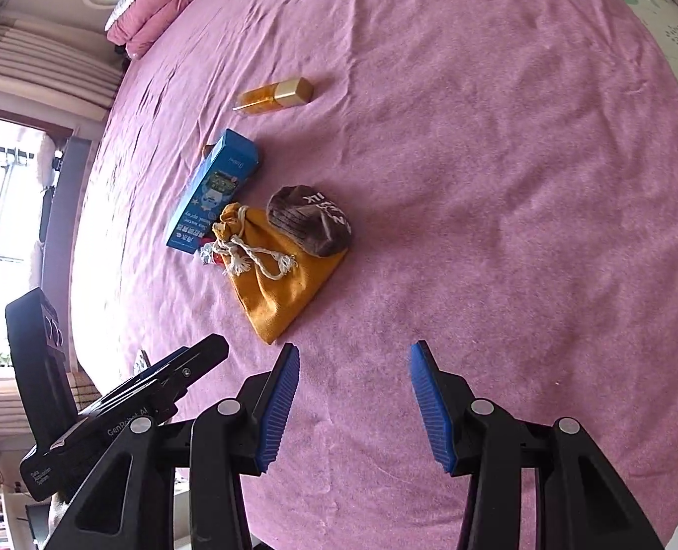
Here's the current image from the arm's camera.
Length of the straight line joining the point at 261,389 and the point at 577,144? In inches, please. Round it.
10 inches
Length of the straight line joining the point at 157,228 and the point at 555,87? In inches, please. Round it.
24 inches
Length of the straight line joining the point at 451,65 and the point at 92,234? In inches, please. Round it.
49 inches
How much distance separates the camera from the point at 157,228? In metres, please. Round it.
0.49 metres
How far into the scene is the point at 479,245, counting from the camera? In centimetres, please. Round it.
21 centimetres
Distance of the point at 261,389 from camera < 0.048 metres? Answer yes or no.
No
